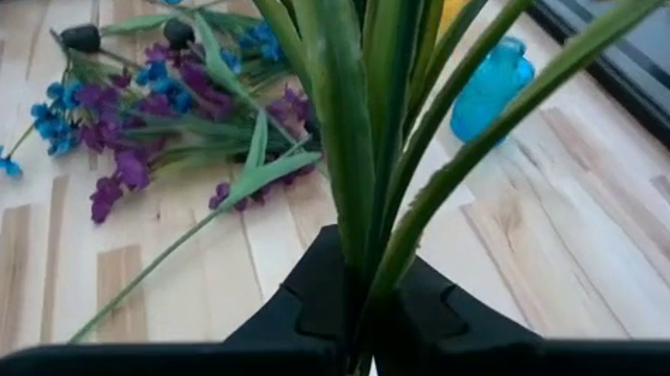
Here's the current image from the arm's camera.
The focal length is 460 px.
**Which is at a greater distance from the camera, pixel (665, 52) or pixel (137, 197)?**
Pixel (665, 52).

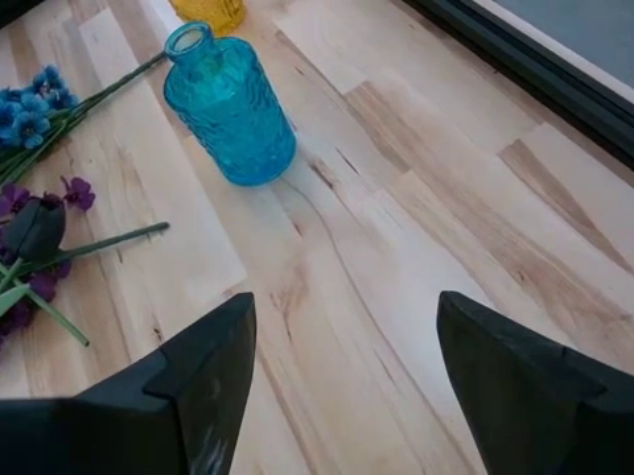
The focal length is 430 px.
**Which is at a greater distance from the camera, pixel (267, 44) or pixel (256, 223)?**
Pixel (267, 44).

